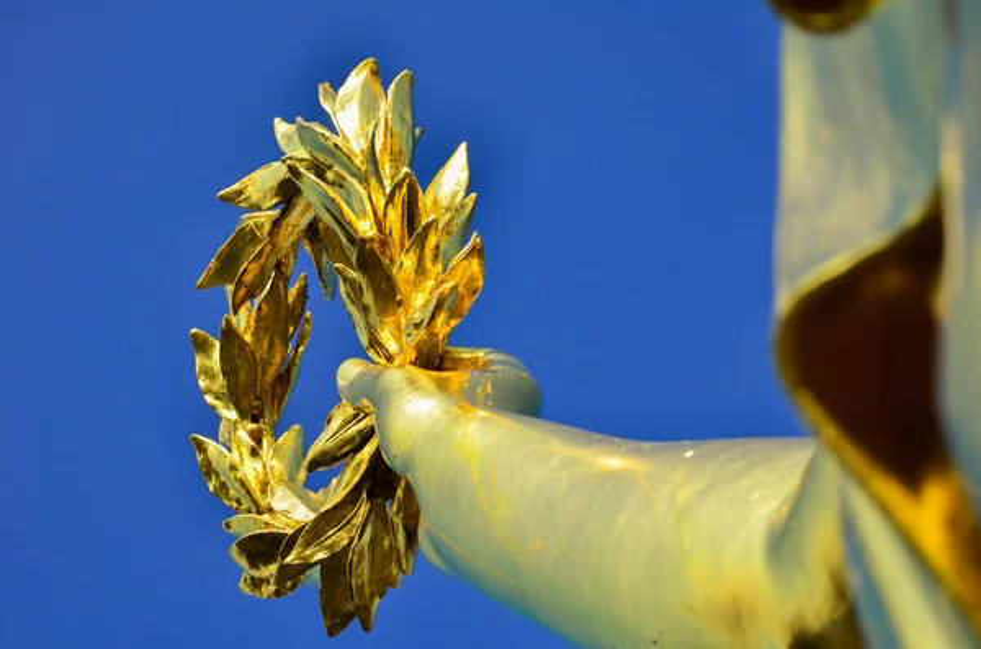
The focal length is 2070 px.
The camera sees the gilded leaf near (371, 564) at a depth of 1.64 m.
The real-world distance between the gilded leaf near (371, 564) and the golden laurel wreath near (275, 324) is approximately 0.28 m.
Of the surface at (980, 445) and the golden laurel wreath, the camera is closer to the surface at (980, 445).
